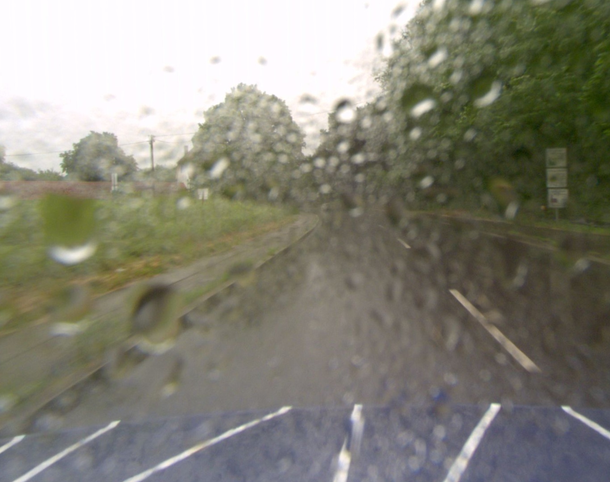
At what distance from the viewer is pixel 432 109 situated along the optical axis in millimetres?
21667

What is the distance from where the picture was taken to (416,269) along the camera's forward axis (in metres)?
8.74

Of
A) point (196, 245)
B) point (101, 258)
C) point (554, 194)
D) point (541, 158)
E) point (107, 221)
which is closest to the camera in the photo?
point (101, 258)

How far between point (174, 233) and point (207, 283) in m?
4.63

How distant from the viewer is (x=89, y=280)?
796 centimetres

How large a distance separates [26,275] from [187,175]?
2266 inches

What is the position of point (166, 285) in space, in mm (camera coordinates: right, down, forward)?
(-2563, 815, 8358)

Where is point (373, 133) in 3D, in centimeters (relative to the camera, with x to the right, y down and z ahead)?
(957, -1477, 5361)

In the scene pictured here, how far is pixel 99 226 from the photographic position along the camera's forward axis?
11.2 m

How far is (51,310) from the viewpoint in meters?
6.28

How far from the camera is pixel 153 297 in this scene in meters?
7.25

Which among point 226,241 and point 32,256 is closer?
point 32,256

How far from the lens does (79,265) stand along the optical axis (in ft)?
26.6

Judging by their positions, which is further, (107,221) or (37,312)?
(107,221)

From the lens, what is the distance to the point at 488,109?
14.4 m

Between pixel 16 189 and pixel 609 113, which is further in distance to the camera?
pixel 16 189

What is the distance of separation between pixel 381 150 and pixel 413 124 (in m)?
33.2

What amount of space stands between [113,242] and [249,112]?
142 feet

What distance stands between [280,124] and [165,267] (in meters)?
50.3

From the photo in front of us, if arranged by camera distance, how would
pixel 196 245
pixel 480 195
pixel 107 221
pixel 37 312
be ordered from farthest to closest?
1. pixel 480 195
2. pixel 196 245
3. pixel 107 221
4. pixel 37 312

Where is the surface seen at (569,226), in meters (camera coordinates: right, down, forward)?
(9.81, -0.52, 13.79)

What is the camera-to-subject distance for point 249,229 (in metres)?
18.6

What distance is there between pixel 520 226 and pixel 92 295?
16.1 m
